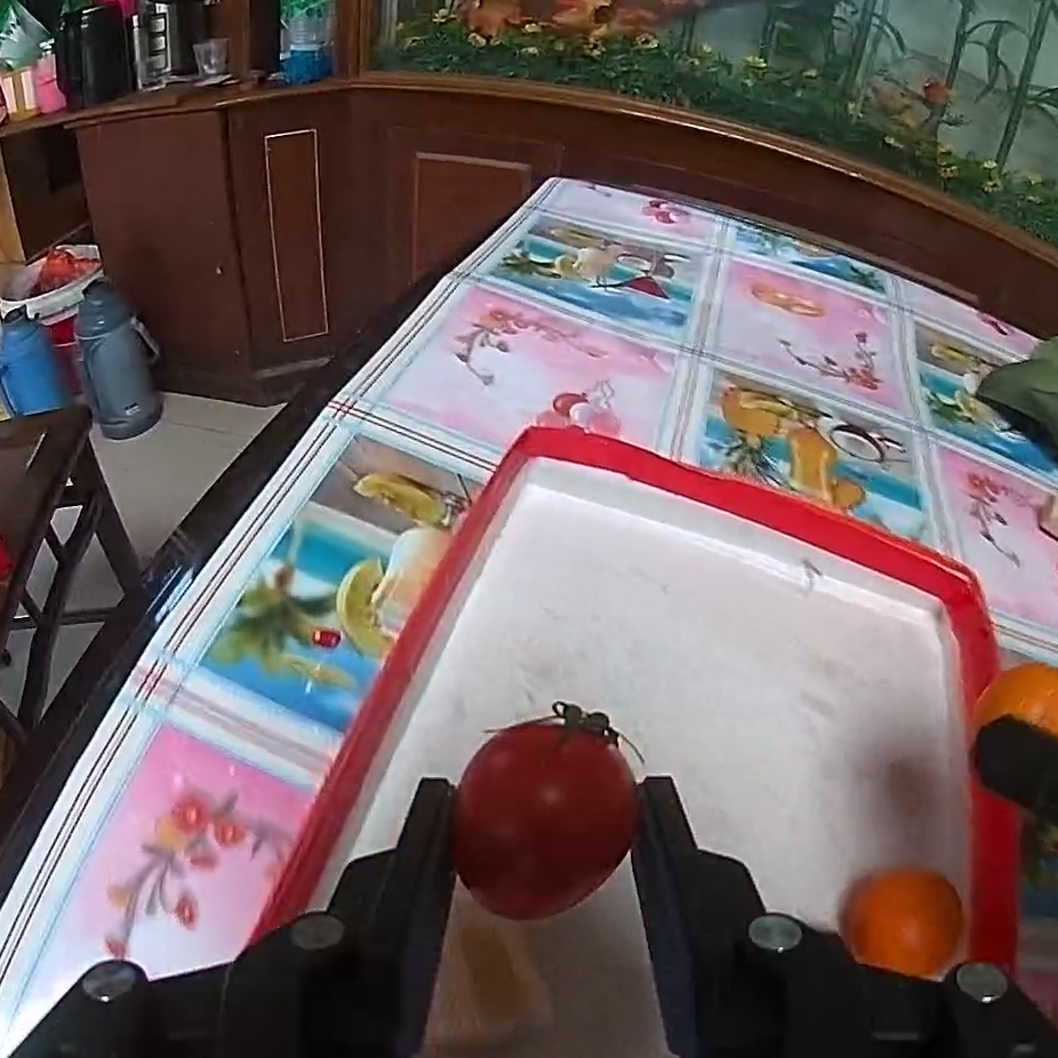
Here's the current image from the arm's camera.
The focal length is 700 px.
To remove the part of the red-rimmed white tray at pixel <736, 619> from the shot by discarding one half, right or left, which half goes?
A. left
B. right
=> B
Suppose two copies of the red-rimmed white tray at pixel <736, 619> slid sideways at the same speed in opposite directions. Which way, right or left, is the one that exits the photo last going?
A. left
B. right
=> A
